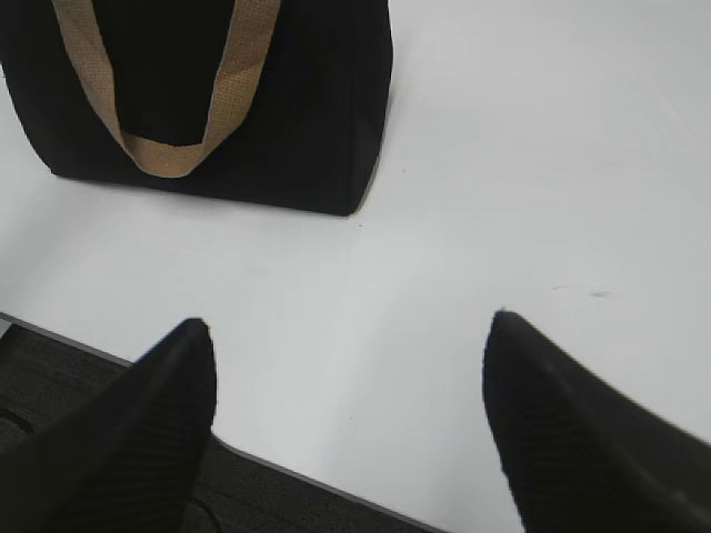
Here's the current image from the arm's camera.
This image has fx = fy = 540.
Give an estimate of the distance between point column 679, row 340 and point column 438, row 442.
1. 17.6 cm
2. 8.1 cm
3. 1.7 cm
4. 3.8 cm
1
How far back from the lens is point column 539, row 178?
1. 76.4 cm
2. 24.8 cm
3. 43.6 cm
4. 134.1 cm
3
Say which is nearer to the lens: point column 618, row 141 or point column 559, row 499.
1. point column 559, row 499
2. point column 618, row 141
1
